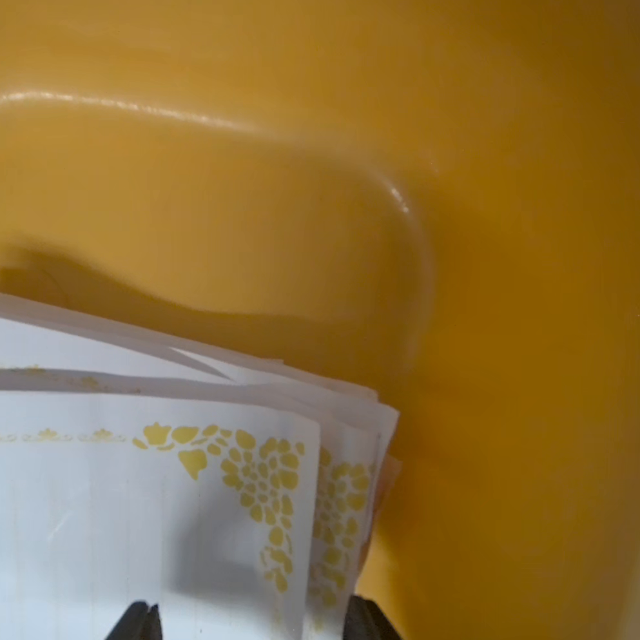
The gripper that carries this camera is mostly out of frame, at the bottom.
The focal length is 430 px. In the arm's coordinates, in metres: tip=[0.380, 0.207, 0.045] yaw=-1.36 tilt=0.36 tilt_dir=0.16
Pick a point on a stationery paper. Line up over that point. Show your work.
Stationery paper: at (57, 504)
Where the gripper would land: (258, 611)
Gap right in the picture: about -0.045 m
Gap up in the picture: about 0.024 m
Picture right, in the arm's axes = (cos(yaw), sin(yaw)) = (cos(-1.36), sin(-1.36)) = (0.209, -0.978)
Picture up, in the arm's axes = (-sin(yaw), cos(yaw)) = (0.978, 0.209)
Move = gap right * picture right + gap up * picture up = -0.045 * (0.209, -0.978) + 0.024 * (0.978, 0.209) = (0.014, 0.049) m
Goal = tip + move = (0.380, 0.207) + (0.014, 0.049) = (0.394, 0.256) m
Length of the move = sqrt(0.014^2 + 0.049^2) = 0.051 m
Already lined up (within 0.02 m)? 0.051 >= 0.02, so no
